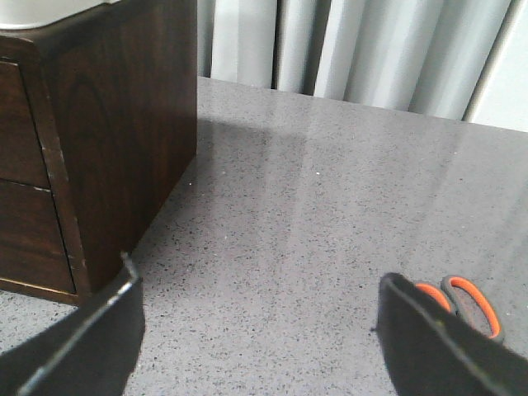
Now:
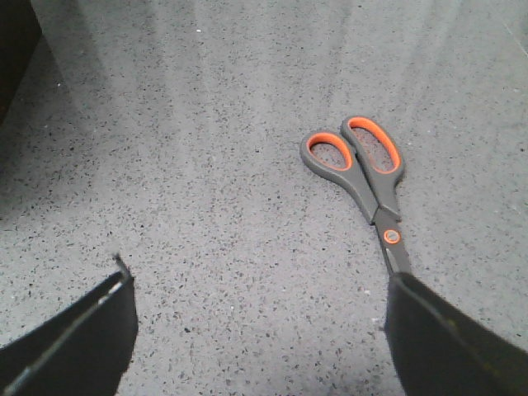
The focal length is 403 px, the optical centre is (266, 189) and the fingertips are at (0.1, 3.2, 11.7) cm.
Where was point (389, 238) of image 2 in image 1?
out of view
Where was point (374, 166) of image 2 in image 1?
[473, 327]
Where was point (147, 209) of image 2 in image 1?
[259, 315]
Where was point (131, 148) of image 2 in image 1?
[252, 259]
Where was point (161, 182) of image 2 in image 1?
[273, 294]
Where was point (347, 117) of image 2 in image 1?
[448, 275]
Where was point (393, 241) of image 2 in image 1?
out of view
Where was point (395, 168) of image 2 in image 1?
[494, 336]
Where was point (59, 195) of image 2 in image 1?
[190, 285]
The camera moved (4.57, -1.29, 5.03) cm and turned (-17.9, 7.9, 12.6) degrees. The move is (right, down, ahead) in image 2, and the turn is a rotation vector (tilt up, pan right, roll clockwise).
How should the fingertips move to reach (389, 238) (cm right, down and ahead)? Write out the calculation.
Match in image 1: out of view, so can't triangulate
Depth ≈ 28.0 cm
Right of the camera = (x - centre x) * depth / focal length = (389 - 266) * 28.0 / 403 = 8.5 cm
Down from the camera = (y - centre y) * depth / focal length = (238 - 189) * 28.0 / 403 = 3.4 cm
From the fingertips = (right, down, depth) - fingertips = (8.5, 3.4, 28.0) - (0.1, 3.2, 11.7) = (8.4, 0.2, 16.3) cm
Between the fingers? no
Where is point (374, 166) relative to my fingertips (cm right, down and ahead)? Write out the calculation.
Match in image 1: (473, 327)
Lens distortion: small
With the camera's turn undone = (473, 327) rotated by (17.9, -7.9, -12.6) degrees = (410, 155)
Parallax in x = 410 - 374 = 36 px
Pixels from centre = 410 - 266 = 144 px
Depth = (focal length * move right - pixels from centre * move ahead) / parallax = (403 * 4.57 - 144 * 5.03) / 36 = (1841.71 - 724.32) / 36 = 1117.39 / 36 = 31.0 cm
Right of the camera = (x - centre x) * depth / focal length = (374 - 266) * 31.0 / 403 = 8.3 cm
Down from the camera = (y - centre y) * depth / focal length = (166 - 189) * 31.0 / 403 = -1.8 cm
From the fingertips = (right, down, depth) - fingertips = (8.3, -1.8, 31.0) - (0.1, 3.2, 11.7) = (8.2, -5.0, 19.3) cm
Between the fingers? no
